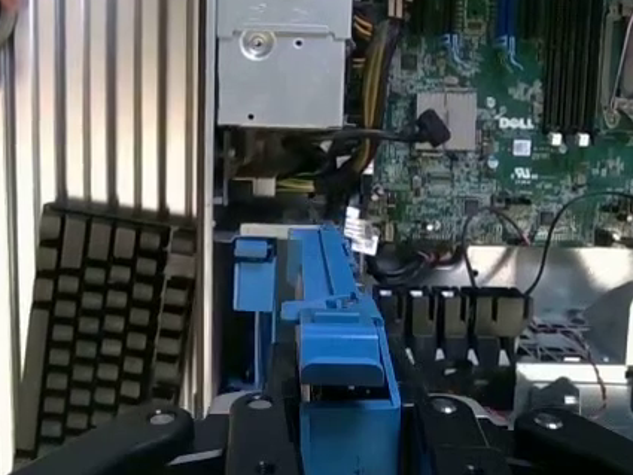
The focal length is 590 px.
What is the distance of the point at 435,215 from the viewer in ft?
1.483

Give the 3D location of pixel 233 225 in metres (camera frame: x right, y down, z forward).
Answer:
(-0.046, -0.007, 0.321)

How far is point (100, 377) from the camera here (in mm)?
448

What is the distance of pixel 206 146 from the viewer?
0.935 feet

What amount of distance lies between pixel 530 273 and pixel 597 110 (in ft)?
0.439

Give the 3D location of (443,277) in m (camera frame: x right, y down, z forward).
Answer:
(0.098, 0.031, 0.464)

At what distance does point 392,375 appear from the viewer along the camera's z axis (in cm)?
12.5

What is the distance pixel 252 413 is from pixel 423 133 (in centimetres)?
29.5

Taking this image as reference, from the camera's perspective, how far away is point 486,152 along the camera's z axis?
1.451 feet

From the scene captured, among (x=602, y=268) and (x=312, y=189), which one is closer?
(x=312, y=189)

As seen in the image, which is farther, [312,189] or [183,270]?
[183,270]

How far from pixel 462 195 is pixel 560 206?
0.077 metres

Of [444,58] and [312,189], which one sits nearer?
[312,189]

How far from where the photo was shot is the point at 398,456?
0.392ft

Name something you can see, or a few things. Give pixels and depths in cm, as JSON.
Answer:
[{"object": "keyboard", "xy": [106, 320], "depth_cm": 44.0}, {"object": "blue carrier", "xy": [344, 374], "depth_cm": 11.9}]

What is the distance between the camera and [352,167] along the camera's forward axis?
371 mm

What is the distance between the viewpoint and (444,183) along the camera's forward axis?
0.448 metres
